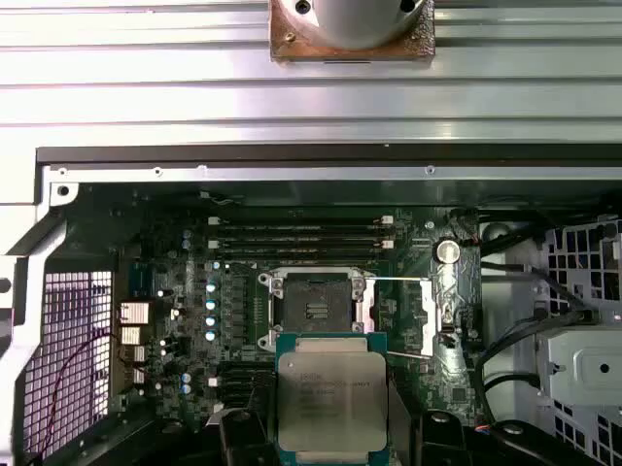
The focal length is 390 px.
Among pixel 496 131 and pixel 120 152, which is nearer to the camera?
pixel 120 152

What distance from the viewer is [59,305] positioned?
0.243 m

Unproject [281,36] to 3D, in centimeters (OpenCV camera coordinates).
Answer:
(-2.6, -19.1, 36.5)

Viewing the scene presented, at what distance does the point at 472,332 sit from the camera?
0.332 m

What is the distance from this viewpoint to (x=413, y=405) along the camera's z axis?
0.405 ft

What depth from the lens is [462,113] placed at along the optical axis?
36.0cm

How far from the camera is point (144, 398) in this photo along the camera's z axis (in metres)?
0.330

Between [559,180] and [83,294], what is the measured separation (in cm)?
30.2

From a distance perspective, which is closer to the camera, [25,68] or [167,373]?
[167,373]

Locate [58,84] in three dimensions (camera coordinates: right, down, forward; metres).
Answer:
(-0.242, -0.147, 0.368)

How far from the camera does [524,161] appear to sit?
191 mm

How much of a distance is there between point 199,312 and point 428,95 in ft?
0.951

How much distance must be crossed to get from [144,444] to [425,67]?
1.231 feet

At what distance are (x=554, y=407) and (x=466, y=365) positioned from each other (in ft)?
0.287

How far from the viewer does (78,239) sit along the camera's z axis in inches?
9.10

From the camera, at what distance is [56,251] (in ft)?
0.692

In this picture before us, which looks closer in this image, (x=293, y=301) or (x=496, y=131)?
(x=293, y=301)

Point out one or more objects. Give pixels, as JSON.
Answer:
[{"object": "cpu cover", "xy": [428, 318]}]
